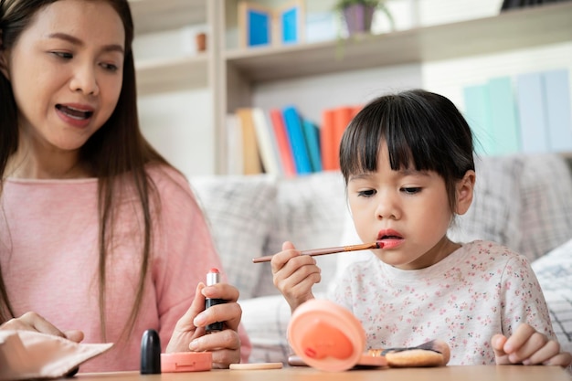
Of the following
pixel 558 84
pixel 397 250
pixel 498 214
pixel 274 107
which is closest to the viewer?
pixel 397 250

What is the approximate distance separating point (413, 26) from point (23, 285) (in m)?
2.11

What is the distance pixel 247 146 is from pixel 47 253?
1.60 m

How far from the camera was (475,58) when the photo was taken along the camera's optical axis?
9.26ft

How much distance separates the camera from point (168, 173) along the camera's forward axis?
4.90 feet

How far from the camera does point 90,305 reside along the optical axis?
50.8 inches

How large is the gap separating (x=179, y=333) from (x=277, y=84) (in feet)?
7.32

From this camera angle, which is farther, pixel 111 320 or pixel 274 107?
pixel 274 107

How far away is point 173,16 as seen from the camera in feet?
10.7

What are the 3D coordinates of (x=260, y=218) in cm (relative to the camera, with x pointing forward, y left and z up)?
(233, 8, -10)

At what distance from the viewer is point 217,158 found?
288 centimetres

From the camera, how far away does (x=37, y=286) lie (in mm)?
1289

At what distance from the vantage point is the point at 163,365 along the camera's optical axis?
2.56 feet

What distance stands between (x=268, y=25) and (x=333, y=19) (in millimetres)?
300

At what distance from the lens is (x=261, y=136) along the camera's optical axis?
285 cm

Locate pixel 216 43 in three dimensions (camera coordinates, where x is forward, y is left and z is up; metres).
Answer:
(2.99, 0.30, 0.64)

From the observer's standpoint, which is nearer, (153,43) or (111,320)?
(111,320)

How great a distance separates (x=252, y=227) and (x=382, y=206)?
1279 millimetres

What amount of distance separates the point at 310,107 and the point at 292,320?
241cm

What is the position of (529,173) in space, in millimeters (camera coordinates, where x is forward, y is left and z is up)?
(2217, -781, 56)

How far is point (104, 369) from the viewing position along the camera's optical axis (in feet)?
4.11

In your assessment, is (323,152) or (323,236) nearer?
(323,236)

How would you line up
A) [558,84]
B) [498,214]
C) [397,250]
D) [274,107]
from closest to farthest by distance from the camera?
1. [397,250]
2. [498,214]
3. [558,84]
4. [274,107]
